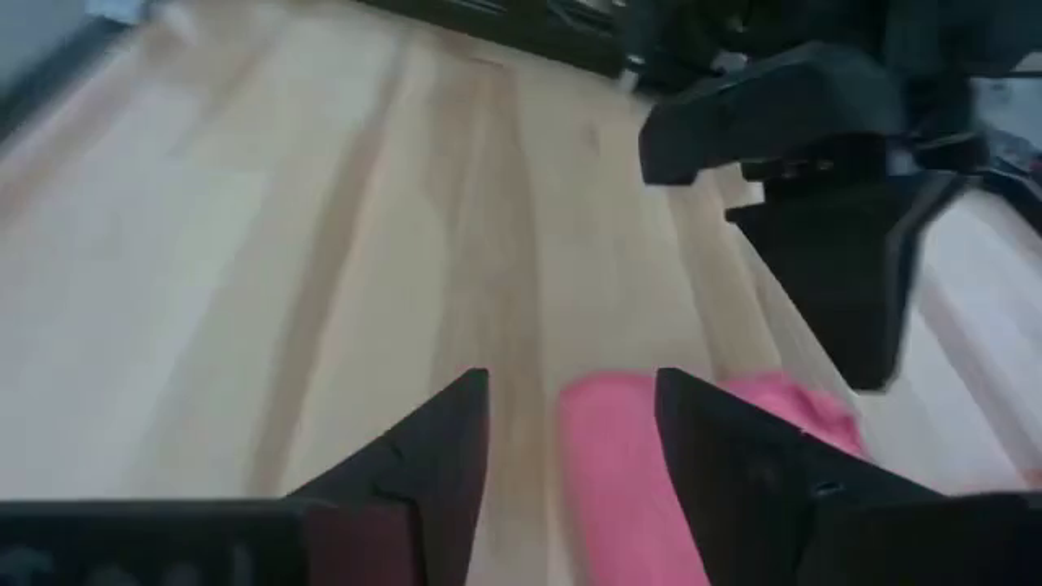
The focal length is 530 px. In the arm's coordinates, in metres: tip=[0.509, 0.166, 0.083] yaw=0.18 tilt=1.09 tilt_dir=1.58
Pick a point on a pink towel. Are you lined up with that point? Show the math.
Pink towel: pixel (619, 472)
Where the gripper would land if lowered vertically: (467, 526)
Offset right in the picture ~ 0.058 m
Offset up in the picture ~ 0.025 m
Picture right, in the arm's axes = (cos(yaw), sin(yaw)) = (cos(0.18), sin(0.18)) = (0.984, 0.179)
Picture up, in the arm's axes = (-sin(yaw), cos(yaw)) = (-0.179, 0.984)
Move = offset right * picture right + offset up * picture up = 0.058 * (0.984, 0.179) + 0.025 * (-0.179, 0.984) = (0.053, 0.035) m
Target = tip + move = (0.509, 0.166) + (0.053, 0.035) = (0.562, 0.201) m
Length of the move = sqrt(0.053**2 + 0.035**2) = 0.064 m
Lined up (within 0.02 m)? 0.064 >= 0.02, so no
